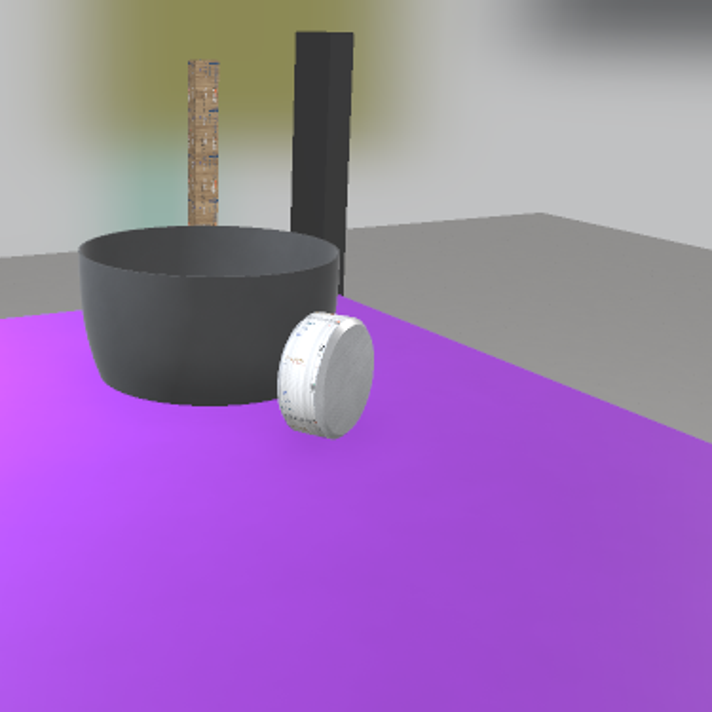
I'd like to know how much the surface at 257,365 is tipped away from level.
79 deg
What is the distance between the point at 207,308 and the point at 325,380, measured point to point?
115 millimeters
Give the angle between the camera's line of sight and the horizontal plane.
17 deg
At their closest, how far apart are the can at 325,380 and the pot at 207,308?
34 millimeters
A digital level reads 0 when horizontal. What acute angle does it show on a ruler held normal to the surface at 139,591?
90 deg
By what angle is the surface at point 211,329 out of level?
86 deg
